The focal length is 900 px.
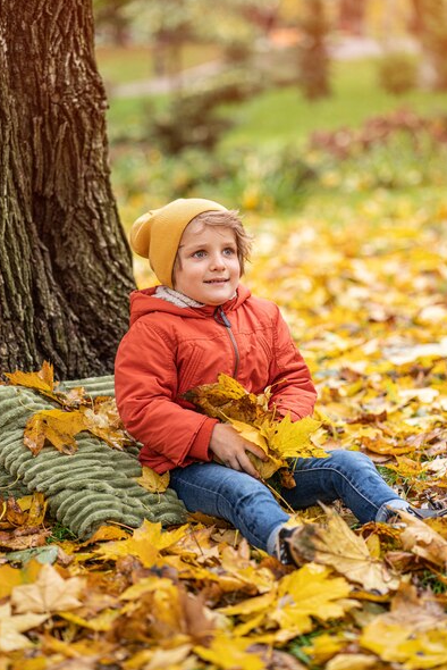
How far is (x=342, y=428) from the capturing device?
3.38 metres

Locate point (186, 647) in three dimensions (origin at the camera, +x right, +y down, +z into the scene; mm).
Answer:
(-74, 630, 1807)

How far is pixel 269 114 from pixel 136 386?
19549 millimetres

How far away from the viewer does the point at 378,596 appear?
81.6 inches

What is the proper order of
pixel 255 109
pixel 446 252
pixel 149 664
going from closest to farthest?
1. pixel 149 664
2. pixel 446 252
3. pixel 255 109

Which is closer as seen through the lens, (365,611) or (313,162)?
(365,611)

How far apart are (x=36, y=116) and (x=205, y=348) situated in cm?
113

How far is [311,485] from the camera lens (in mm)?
2604

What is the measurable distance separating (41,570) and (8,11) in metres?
1.94

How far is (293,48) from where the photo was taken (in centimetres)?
2483

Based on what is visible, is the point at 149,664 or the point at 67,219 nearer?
the point at 149,664

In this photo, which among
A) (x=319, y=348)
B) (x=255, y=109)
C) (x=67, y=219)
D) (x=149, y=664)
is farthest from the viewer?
(x=255, y=109)

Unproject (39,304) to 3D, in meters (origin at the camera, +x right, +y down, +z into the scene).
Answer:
(-0.67, -0.11, 3.24)

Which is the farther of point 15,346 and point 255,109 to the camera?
point 255,109

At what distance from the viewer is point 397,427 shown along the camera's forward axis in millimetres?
3359

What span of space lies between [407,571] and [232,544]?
500 mm

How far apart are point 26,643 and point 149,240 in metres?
1.38

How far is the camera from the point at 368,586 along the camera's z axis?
210 centimetres

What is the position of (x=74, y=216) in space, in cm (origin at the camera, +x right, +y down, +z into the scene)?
(-56, -44, 335)

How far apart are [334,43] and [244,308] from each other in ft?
75.5

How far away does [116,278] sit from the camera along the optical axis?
11.5 ft

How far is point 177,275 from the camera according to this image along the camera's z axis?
9.12 ft

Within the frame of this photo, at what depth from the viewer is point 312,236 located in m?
7.70
